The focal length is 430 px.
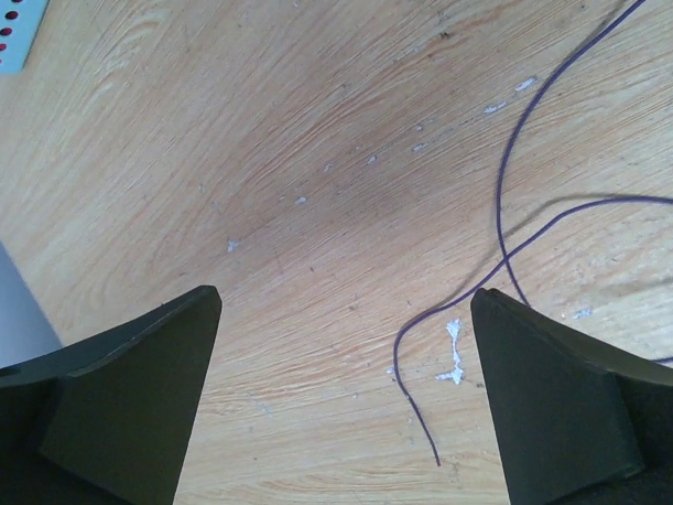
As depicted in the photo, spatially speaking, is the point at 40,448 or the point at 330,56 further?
the point at 330,56

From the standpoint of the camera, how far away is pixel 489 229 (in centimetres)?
20.9

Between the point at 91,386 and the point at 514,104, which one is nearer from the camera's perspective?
the point at 91,386

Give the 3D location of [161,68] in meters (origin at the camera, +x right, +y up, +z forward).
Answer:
(-0.112, 0.117, 0.275)

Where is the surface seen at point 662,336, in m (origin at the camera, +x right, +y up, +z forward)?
(0.143, -0.037, 0.186)

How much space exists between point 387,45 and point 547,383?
17.1cm

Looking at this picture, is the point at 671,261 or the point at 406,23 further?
the point at 406,23

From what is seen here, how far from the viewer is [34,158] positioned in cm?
37.3

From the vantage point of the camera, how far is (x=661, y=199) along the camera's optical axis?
6.76 inches

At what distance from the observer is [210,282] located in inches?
12.40

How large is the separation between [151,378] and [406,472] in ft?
0.76

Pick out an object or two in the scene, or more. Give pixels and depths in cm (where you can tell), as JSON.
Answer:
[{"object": "single dark strand", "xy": [498, 205]}, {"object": "table", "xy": [266, 150], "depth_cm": 25.6}]

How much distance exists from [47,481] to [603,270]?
0.21 m

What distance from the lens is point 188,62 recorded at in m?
0.26

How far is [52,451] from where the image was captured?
2.65 inches

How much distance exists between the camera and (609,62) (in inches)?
6.54

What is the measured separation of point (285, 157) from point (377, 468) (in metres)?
0.21

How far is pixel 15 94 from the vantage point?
0.36 m
